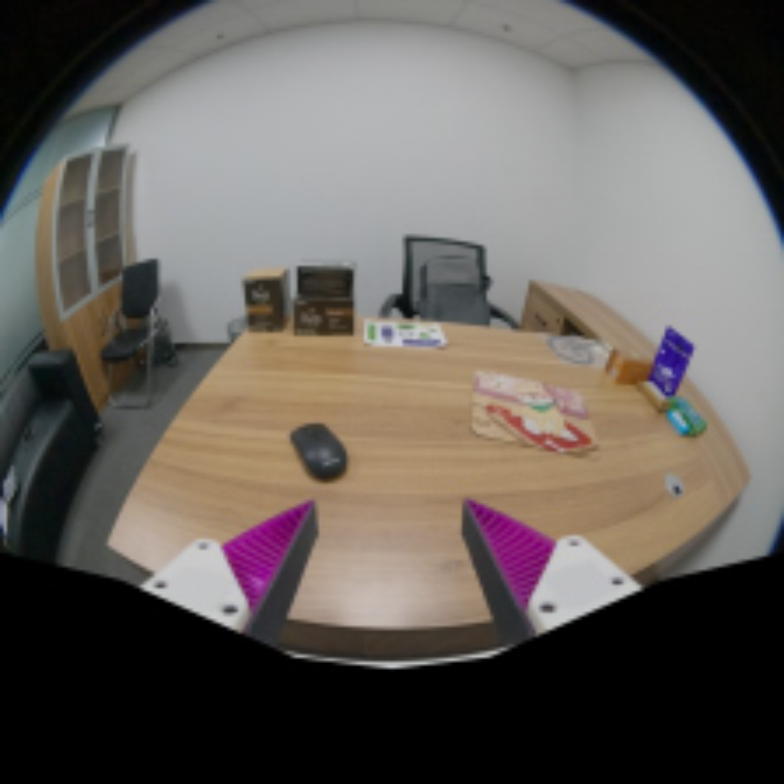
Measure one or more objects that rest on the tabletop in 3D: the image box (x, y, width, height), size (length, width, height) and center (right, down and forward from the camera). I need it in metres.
black computer mouse: [290, 424, 56, 56]; [0.096, 0.057, 0.029]; [-0.102, 0.083, 0.408] m

